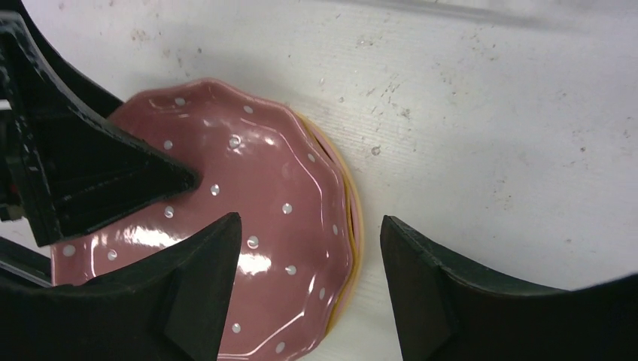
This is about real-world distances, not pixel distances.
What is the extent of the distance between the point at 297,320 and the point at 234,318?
0.041 m

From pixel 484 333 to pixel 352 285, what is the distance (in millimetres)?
171

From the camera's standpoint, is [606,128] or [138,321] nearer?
[138,321]

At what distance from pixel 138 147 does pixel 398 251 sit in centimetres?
14.4

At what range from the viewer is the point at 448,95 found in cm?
22.6

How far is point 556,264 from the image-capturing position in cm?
20.7

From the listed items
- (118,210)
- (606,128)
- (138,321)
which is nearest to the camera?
(138,321)

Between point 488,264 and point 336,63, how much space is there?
0.178 metres

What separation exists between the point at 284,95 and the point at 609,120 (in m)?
0.217

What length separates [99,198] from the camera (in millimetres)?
170

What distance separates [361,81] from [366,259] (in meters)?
0.131

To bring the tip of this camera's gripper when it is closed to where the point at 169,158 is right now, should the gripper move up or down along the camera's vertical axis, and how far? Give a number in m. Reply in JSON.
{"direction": "up", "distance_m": 0.031}

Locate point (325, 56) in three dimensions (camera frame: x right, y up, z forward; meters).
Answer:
(0.007, 0.095, 0.249)

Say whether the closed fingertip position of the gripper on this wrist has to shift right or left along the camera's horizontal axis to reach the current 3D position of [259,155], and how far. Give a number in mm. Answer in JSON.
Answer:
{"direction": "left", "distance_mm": 34}

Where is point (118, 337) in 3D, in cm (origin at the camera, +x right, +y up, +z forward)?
(-3.5, -2.8, 5.8)

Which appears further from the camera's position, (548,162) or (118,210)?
(548,162)

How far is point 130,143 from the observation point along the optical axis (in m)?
0.170

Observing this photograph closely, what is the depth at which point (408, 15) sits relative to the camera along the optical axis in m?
0.234

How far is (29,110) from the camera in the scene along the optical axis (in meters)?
0.130

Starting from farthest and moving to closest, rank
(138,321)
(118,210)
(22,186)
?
(118,210)
(22,186)
(138,321)

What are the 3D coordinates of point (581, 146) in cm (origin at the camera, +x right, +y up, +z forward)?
(16.9, 2.2, 20.5)

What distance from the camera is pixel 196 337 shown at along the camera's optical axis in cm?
9.3

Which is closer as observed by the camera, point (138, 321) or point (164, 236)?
point (138, 321)

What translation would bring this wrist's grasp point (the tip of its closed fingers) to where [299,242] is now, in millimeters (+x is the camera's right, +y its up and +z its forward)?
(-8, -22, 60)

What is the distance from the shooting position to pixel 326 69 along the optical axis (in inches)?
9.79

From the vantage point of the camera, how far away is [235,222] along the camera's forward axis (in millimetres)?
139

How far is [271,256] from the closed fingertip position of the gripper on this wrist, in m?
0.074
